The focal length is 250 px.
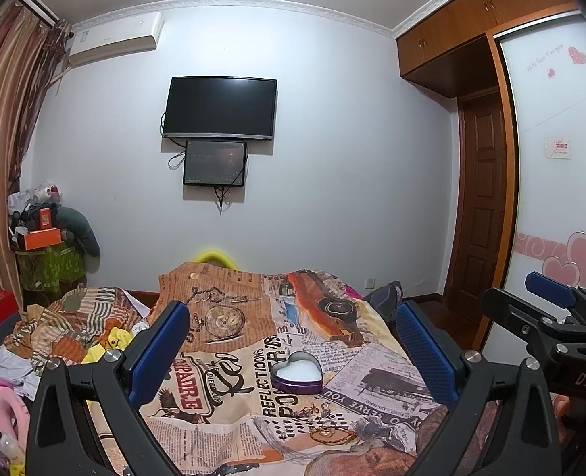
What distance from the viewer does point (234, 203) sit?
1.608 metres

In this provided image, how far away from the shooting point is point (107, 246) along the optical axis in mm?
1434

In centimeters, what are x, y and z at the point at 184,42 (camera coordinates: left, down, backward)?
(80.7, -144.5, -128.3)

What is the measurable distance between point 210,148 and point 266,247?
0.768m

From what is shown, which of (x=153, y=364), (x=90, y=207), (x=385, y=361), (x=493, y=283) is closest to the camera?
(x=153, y=364)

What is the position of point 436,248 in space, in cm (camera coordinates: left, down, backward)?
(-135.8, 10.6, -207.6)

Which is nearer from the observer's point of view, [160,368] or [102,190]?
[160,368]

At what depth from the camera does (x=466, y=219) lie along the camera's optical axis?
1.844m

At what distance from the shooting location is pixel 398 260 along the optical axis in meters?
1.993

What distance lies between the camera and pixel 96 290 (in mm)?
924

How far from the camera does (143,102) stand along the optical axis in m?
1.319

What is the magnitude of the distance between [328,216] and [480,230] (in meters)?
1.352

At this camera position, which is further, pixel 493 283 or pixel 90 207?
pixel 90 207

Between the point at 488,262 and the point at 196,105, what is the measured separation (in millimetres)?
2493

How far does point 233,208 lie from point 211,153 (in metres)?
0.392

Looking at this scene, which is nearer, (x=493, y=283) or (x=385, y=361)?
(x=385, y=361)

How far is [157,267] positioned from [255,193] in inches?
34.26

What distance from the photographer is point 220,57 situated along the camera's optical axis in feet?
4.520

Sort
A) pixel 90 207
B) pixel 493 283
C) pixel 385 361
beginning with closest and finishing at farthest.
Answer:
1. pixel 385 361
2. pixel 493 283
3. pixel 90 207

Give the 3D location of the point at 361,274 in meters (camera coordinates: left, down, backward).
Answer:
(-0.551, 0.293, -1.933)

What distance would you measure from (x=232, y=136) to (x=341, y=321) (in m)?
1.252

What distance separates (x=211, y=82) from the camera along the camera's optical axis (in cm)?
134.4

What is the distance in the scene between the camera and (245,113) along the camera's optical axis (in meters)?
1.443
